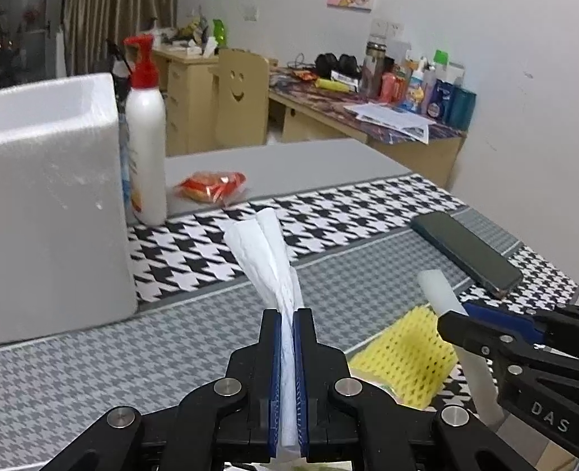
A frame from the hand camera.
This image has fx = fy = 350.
When you look at this picture and think about how far things are from the camera, which would you say is nearer, the point at (453, 418) or the point at (294, 318)?
Answer:
point at (453, 418)
I want the depth gap: how far behind the point at (383, 299) is the point at (172, 186) (centimeters)? Roughly is fine. Just the number.
Answer:
11
Say whether the point at (340, 335) is located less than 17 cm from the camera that shot this. (Y/N)
Answer:
N
Check if the point at (48, 451) is closer to camera than the point at (332, 328). (Y/N)
Answer:
Y
How far is it from the point at (172, 186) over to the point at (340, 335) (centimeters)? Roughly is fine. Just the number.
Answer:
29
Distance between the point at (383, 299) and the point at (48, 451) please
Give it in centimeters. Roughly is fine. Just the number.
Answer:
31
How far off is the point at (453, 418) from the point at (294, 318) (centimeters)? Roughly is fine. Just the number.
Answer:
6
